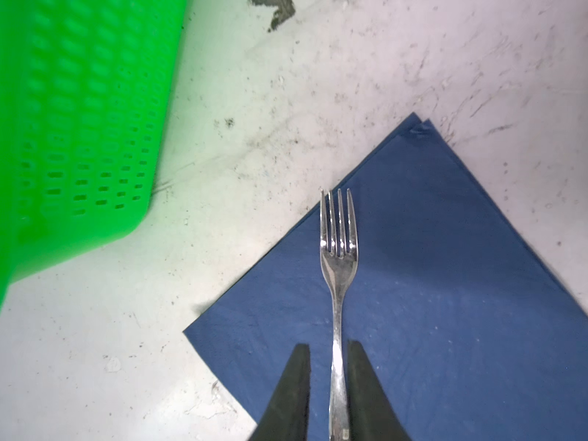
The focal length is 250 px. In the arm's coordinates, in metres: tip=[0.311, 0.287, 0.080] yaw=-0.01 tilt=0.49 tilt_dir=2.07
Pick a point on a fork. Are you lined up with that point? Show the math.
Fork: pixel (337, 251)
Where the gripper would land: (346, 297)
Error right in the image ≈ -0.005 m
Error up in the image ≈ 0.026 m
Image right, in the arm's axes = (cos(yaw), sin(yaw)) = (cos(-0.01), sin(-0.01)) = (1.000, -0.010)
Image up, in the arm's axes = (-sin(yaw), cos(yaw)) = (0.010, 1.000)
Move = error right × image right + error up × image up = -0.005 × (1.000, -0.010) + 0.026 × (0.010, 1.000) = (-0.005, 0.026) m
Target = tip + move = (0.311, 0.287) + (-0.005, 0.026) = (0.306, 0.313) m
Distance to move = √((-0.005)² + 0.026²) = 0.026 m
Lined up (within 0.02 m)? 0.026 ≥ 0.02, so no
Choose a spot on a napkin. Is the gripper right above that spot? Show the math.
Napkin: pixel (494, 362)
Where the gripper would land: (346, 297)
Error right in the image ≈ 0.082 m
Error up in the image ≈ -0.029 m
Image right, in the arm's axes = (cos(yaw), sin(yaw)) = (cos(-0.01), sin(-0.01)) = (1.000, -0.010)
Image up, in the arm's axes = (-sin(yaw), cos(yaw)) = (0.010, 1.000)
Move = error right × image right + error up × image up = 0.082 × (1.000, -0.010) + (-0.029) × (0.010, 1.000) = (0.082, -0.030) m
Target = tip + move = (0.311, 0.287) + (0.082, -0.030) = (0.393, 0.257) m
Distance to move = √(0.082² + (-0.030)²) = 0.087 m
Lined up (within 0.02 m)? 0.087 ≥ 0.02, so no
